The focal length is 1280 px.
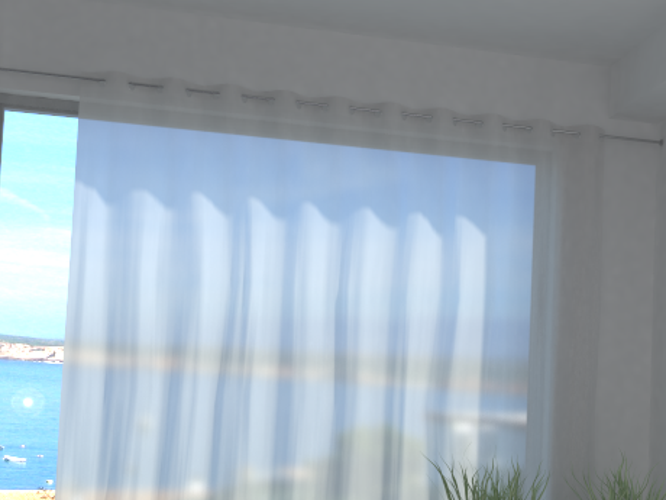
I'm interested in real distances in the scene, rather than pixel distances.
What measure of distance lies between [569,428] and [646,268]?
3.41 ft

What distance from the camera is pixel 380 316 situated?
6775mm

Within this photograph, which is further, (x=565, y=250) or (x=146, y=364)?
(x=565, y=250)

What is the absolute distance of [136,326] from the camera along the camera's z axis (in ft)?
21.8

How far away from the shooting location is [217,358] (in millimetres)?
6600

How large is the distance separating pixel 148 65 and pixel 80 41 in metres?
0.35

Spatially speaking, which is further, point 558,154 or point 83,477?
point 558,154

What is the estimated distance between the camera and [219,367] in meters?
6.59

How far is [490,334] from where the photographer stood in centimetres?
684

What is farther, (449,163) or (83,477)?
(449,163)

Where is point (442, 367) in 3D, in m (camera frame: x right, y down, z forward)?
(0.58, 0.62, 6.80)

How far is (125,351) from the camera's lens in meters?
6.58

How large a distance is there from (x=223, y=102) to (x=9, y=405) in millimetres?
1875

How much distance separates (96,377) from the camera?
6.51m

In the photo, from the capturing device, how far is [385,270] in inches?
268

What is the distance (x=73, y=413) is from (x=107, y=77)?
1.70 metres

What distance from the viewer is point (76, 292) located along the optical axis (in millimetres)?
6603

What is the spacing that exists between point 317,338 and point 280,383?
0.31 m

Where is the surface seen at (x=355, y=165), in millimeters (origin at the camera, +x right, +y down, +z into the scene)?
(124, -444, 6923)

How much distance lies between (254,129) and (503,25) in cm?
141

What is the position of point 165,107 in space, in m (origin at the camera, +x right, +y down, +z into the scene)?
(-0.84, -0.71, 6.76)
